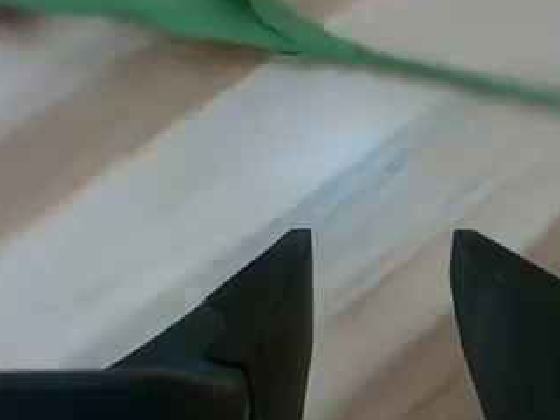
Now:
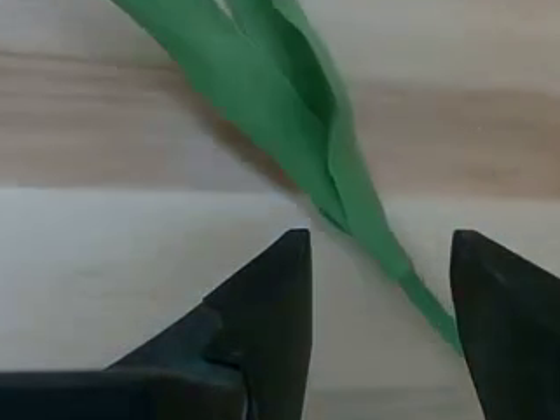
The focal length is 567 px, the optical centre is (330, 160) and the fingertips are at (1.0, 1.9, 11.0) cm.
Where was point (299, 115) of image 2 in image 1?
[228, 7]
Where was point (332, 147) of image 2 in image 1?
[260, 12]
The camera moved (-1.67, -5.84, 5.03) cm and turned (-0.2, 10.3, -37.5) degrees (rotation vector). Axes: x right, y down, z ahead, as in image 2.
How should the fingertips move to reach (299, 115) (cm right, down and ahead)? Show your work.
In image 1: (228, 7)
Lens distortion: small
Corrected for the turn = (228, 7) rotated by (0.2, -10.3, 37.5) degrees = (247, -64)
Shift in y = -64 − 115 = -179 px
Pixels from centre = -64 − 160 = -224 px
Depth = (focal length × move down − pixels from centre × move ahead) / shift = (567 × (-5.84) − (-224) × 5.03) / (-179) = (-3311.28 − (-1126.72)) / (-179) = -2184.56 / (-179) = 12.2 cm
Right of the camera = (x − centre x) × depth / focal length = (299 − 330) × 12.2 / 567 = -0.7 cm
Down from the camera = (y − centre y) × depth / focal length = (115 − 160) × 12.2 / 567 = -1.0 cm
Offset = (right, down, depth) − fingertips = (-0.7, -1.0, 12.2) − (1.0, 1.9, 11.0) = (-1.7, -2.9, 1.2) cm
Between the fingers? no
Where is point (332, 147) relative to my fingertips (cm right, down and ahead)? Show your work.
In image 1: (260, 12)
Lens distortion: small
Corrected for the turn = (260, 12) rotated by (0.2, -10.3, 37.5) degrees = (270, -38)
Shift in y = -38 − 147 = -185 px
Pixels from centre = -38 − 160 = -198 px
Depth = (focal length × move down − pixels from centre × move ahead) / shift = (567 × (-5.84) − (-198) × 5.03) / (-185) = (-3311.28 − (-995.94)) / (-185) = -2315.34 / (-185) = 12.5 cm
Right of the camera = (x − centre x) × depth / focal length = (332 − 330) × 12.5 / 567 = 0.0 cm
Down from the camera = (y − centre y) × depth / focal length = (147 − 160) × 12.5 / 567 = -0.3 cm
Offset = (right, down, depth) − fingertips = (0.0, -0.3, 12.5) − (1.0, 1.9, 11.0) = (-1.0, -2.2, 1.5) cm
Between the fingers? no
